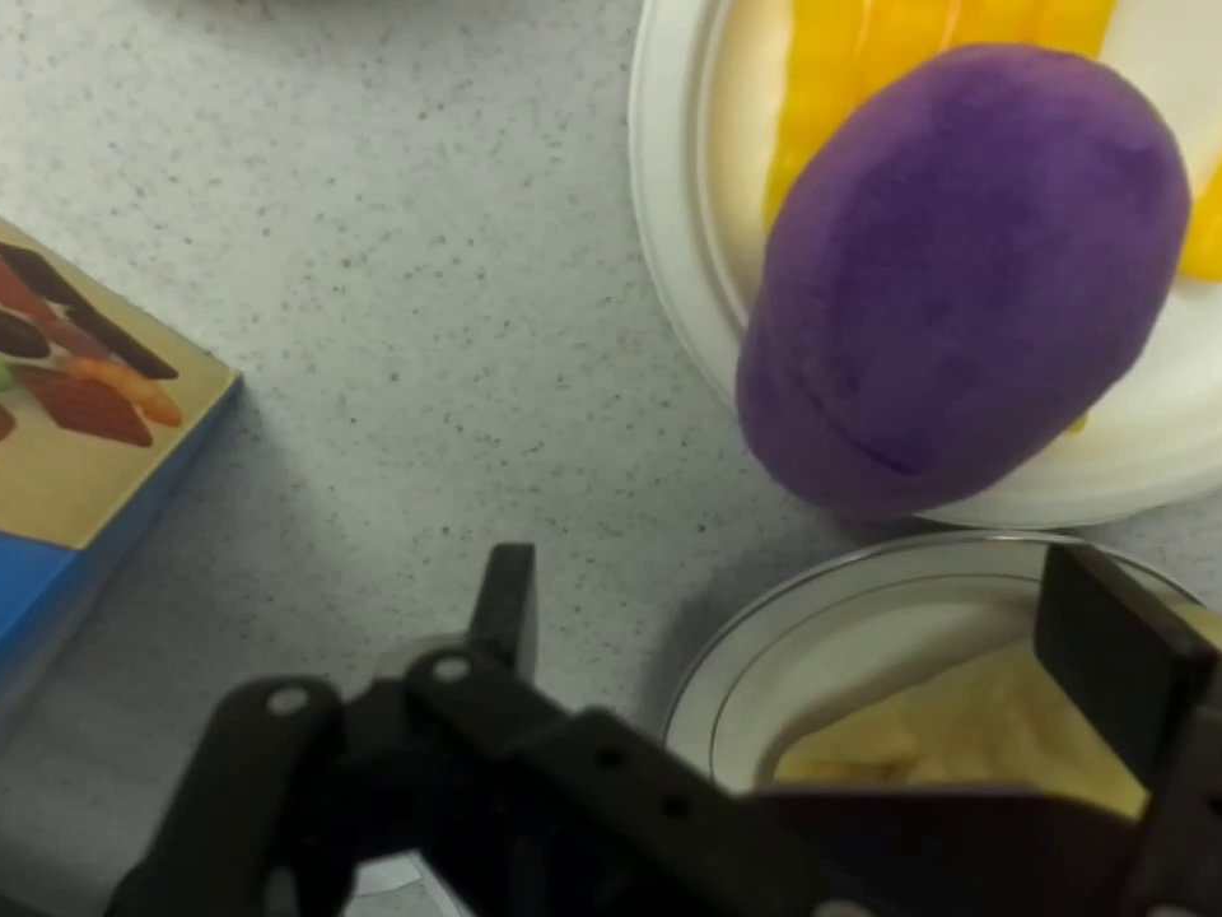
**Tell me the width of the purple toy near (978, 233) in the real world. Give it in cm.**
5.4

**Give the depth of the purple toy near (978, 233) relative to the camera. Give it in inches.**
5.0

